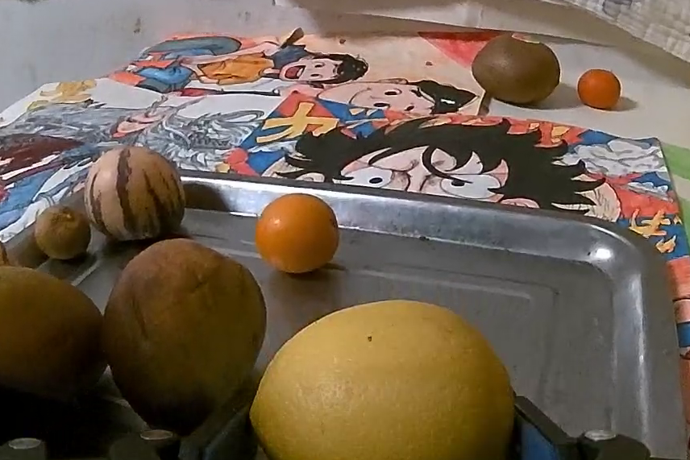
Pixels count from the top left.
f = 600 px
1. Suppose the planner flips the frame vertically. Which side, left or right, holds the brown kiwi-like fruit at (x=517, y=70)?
Right.
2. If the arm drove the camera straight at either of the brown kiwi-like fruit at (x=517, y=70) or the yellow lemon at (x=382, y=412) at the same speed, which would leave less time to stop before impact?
The yellow lemon.
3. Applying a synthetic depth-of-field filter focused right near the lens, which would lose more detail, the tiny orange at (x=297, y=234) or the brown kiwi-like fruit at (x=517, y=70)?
The brown kiwi-like fruit.
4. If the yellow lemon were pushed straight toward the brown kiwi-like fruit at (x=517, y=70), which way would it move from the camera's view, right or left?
Right.
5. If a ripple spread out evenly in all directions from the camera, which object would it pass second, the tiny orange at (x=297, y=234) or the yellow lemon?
The tiny orange.
